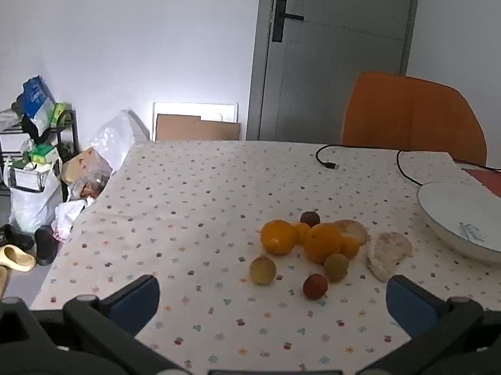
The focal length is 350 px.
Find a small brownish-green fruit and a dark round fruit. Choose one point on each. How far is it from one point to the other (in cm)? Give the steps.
Small brownish-green fruit: pixel (261, 268), depth ~ 33.1 cm
Dark round fruit: pixel (315, 284), depth ~ 31.8 cm
Difference across the image ~ 5.4 cm
Depth difference = 33.1 - 31.8 = 1.3 cm
Total distance = sqrt(difference across the image**2 + depth difference**2) = sqrt(5.4**2 + 1.3**2) = 5.6 cm
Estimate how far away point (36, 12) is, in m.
1.384
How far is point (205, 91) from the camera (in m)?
1.790
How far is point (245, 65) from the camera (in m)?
1.758
